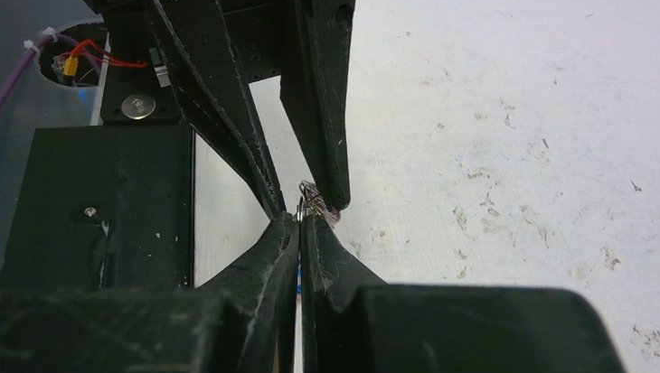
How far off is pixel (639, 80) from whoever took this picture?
47.9 cm
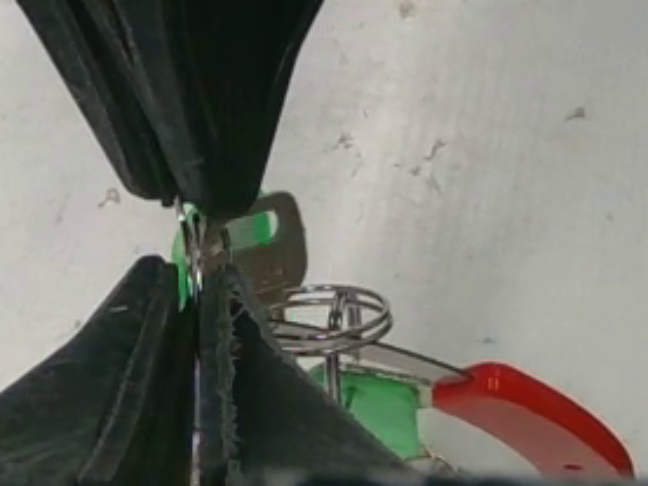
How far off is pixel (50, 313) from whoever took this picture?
31.4 cm
